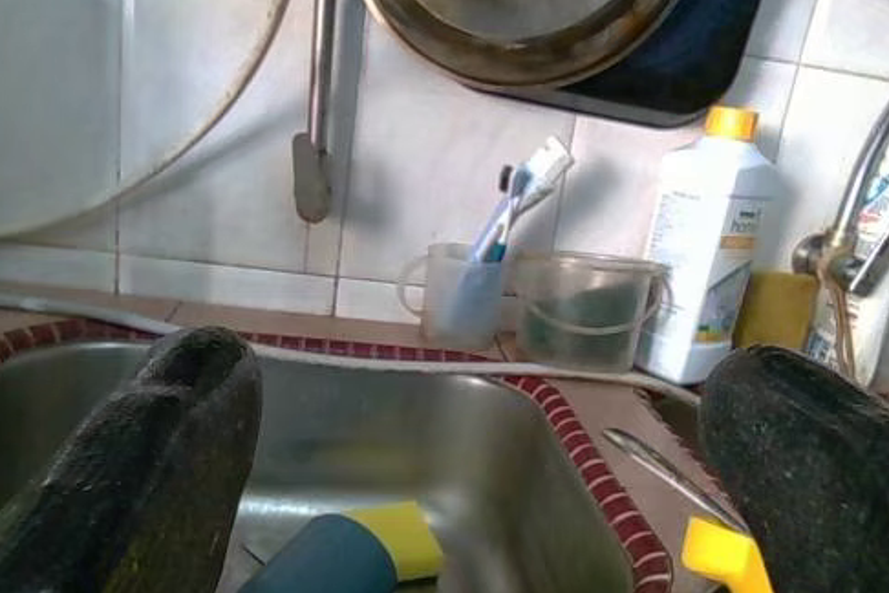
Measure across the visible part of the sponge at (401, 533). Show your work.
Actual size ≈ 7.4 cm
Edge pixels: (380, 508), (436, 575)
Size in the image = sqrt((436 - 380)^2 + (575 - 508)^2) = 87 px
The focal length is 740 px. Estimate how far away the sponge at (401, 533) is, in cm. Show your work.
Depth = focal length * actual size / size in the image = 740 * 7.4 / 87 = 62.9 cm
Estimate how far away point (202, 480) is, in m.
0.08
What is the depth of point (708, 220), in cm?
59.5
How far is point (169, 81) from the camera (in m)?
0.61
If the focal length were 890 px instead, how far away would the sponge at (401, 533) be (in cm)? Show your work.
Depth = focal length * actual size / size in the image = 890 * 7.4 / 87 = 75.7 cm
